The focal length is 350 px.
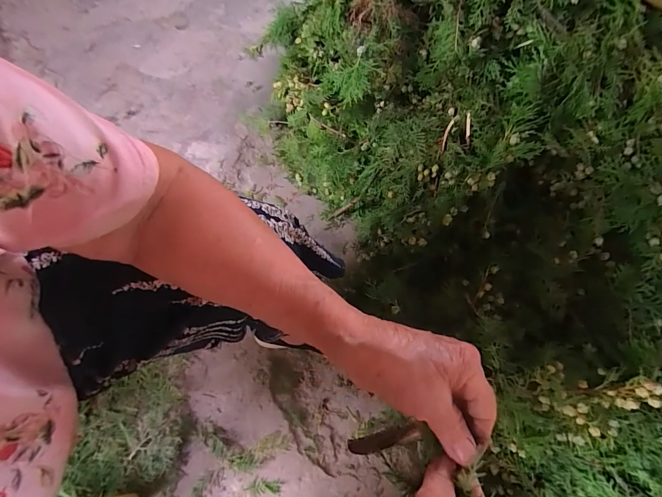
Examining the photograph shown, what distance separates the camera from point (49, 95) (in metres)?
0.216

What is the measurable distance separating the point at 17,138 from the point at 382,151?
0.532 meters

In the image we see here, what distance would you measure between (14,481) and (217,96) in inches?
34.30

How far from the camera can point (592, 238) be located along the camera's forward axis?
49.4cm

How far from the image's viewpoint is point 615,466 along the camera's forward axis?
474mm

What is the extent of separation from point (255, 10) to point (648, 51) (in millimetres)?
962

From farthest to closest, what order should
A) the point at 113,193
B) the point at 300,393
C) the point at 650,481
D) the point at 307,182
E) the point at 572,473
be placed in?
the point at 307,182
the point at 300,393
the point at 572,473
the point at 650,481
the point at 113,193

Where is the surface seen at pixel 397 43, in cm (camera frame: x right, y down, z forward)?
(12.6, -38.1, 63.3)

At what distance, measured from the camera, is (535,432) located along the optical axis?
52.4 cm

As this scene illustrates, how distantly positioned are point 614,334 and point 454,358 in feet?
1.512

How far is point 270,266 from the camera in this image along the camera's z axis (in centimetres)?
25.7

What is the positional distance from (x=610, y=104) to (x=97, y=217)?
687mm

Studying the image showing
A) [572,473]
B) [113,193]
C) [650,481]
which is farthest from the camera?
[572,473]

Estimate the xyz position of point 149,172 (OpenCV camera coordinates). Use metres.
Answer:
(-0.126, -0.054, 0.254)

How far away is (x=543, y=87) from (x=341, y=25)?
387 millimetres

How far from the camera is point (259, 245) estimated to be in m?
0.261

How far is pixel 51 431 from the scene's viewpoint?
30.2cm

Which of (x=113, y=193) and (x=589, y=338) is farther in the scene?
(x=589, y=338)

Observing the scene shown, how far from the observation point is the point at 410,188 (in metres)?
0.633

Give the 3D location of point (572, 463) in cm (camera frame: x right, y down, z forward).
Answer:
(35.4, 31.2, 50.3)

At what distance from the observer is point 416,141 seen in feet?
1.947

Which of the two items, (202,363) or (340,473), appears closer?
(340,473)

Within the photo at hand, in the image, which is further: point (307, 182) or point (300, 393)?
point (307, 182)
